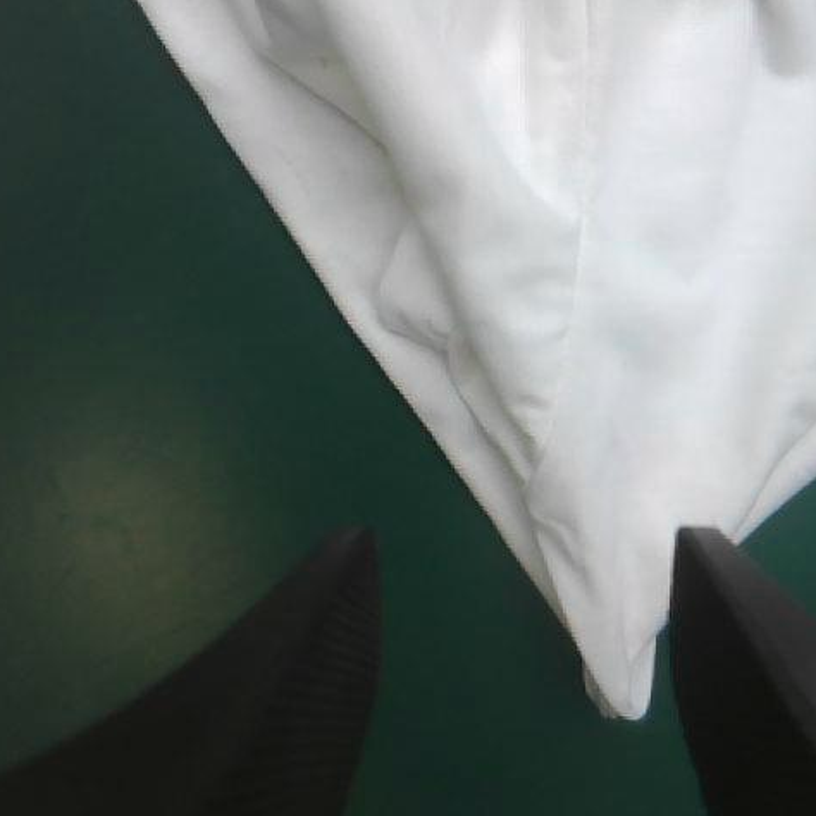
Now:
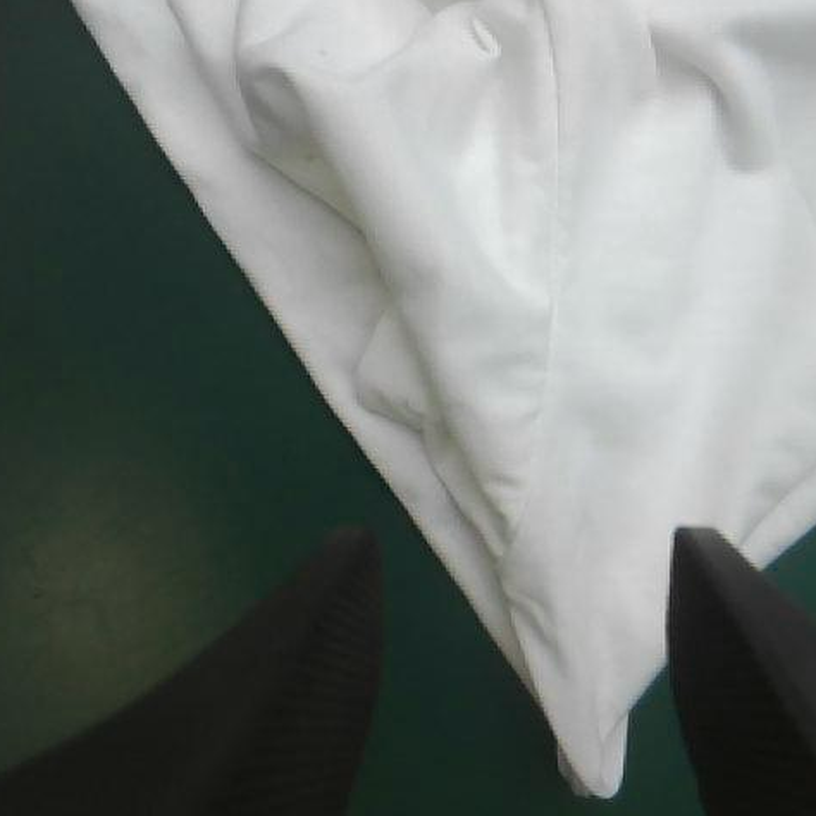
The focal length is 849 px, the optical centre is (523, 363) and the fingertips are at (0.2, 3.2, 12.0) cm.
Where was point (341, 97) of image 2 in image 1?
out of view
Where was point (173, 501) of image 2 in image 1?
[194, 424]
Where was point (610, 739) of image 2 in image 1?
[638, 660]
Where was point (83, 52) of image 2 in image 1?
out of view
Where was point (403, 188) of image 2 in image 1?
[424, 89]
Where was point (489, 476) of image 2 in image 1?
[515, 396]
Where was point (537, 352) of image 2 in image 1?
[565, 267]
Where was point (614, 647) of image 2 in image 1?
[643, 569]
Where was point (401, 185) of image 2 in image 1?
[422, 85]
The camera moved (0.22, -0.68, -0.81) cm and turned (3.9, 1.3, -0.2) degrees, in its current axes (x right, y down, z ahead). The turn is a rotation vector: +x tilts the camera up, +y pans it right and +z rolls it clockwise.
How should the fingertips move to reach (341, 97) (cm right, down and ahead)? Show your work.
In image 1: out of view, so can't triangulate
Depth ≈ 20.3 cm
Right of the camera = (x - centre x) * depth / focal length = (341 - 523) * 20.3 / 849 = -4.4 cm
Down from the camera = (y - centre y) * depth / focal length = (97 - 363) * 20.3 / 849 = -6.4 cm
From the fingertips = (right, down, depth) - fingertips = (-4.4, -6.4, 20.3) - (0.2, 3.2, 12.0) = (-4.6, -9.6, 8.3) cm
Between the fingers? no
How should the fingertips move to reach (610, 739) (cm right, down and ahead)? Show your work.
In image 1: (638, 660)
Lens distortion: small, but there's too little parallax to triangulate reliably
Depth ≈ 24.8 cm
Right of the camera = (x - centre x) * depth / focal length = (610 - 523) * 24.8 / 849 = 2.5 cm
Down from the camera = (y - centre y) * depth / focal length = (739 - 363) * 24.8 / 849 = 11.0 cm
From the fingertips = (right, down, depth) - fingertips = (2.5, 11.0, 24.8) - (0.2, 3.2, 12.0) = (2.3, 7.8, 12.8) cm
Between the fingers? no
